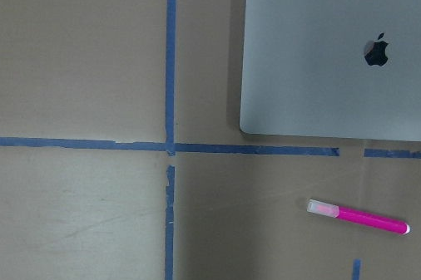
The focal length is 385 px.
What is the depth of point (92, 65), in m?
0.43
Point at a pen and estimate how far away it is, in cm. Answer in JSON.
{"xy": [356, 216], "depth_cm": 46.8}
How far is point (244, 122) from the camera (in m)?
0.45
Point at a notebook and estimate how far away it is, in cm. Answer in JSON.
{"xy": [363, 58], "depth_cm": 44.6}
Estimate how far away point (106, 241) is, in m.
0.47
